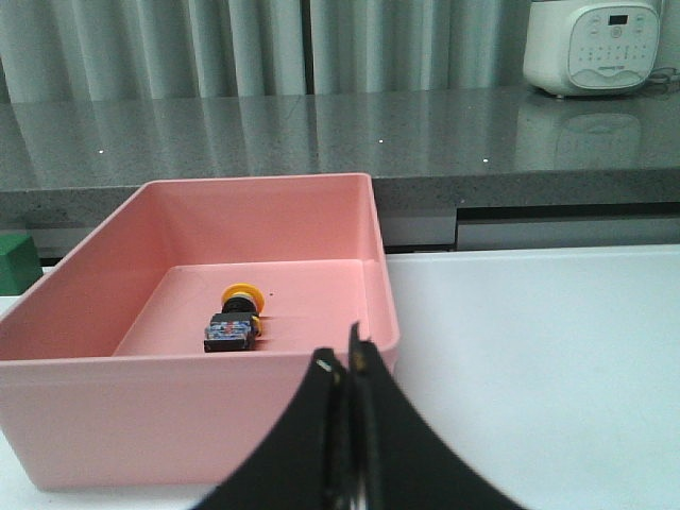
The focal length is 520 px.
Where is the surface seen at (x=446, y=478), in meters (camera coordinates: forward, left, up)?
(0.066, -0.014, -0.030)

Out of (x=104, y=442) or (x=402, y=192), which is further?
(x=402, y=192)

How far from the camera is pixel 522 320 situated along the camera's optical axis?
47.3cm

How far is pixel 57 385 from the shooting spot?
11.14 inches

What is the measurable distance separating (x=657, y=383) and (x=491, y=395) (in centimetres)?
12.5

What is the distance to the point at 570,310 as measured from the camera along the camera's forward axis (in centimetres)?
48.5

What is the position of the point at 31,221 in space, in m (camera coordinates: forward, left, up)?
(0.591, 0.342, 0.024)

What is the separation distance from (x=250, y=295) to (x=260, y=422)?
7.16 inches

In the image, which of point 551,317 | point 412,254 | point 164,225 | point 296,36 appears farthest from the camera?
point 296,36

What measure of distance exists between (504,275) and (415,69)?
72.8 cm

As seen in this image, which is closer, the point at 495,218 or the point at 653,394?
the point at 653,394

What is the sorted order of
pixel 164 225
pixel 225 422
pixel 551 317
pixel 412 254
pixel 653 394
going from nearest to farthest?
pixel 225 422 < pixel 653 394 < pixel 551 317 < pixel 164 225 < pixel 412 254

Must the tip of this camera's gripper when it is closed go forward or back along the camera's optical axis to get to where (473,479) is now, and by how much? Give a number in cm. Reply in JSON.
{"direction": "back", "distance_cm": 5.0}

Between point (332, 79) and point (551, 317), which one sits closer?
point (551, 317)

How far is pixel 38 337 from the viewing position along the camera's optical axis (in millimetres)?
350

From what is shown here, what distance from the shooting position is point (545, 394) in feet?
1.263

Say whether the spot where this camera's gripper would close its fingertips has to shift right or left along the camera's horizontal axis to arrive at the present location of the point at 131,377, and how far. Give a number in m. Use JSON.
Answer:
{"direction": "left", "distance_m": 0.113}

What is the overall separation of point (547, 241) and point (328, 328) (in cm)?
29.8

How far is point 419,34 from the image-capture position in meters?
1.114

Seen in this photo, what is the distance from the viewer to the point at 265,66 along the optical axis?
1.160 meters

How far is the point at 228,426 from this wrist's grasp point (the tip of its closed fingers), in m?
0.206

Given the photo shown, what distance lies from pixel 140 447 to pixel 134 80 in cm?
106.1

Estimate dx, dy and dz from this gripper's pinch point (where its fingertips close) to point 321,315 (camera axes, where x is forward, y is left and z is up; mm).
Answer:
(373, 17, -36)

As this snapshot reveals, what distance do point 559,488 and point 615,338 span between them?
0.584 feet

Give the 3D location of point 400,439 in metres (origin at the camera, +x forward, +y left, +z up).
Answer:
(0.076, -0.009, -0.029)

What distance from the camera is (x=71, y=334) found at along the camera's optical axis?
1.272 feet

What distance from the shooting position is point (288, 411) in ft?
0.281
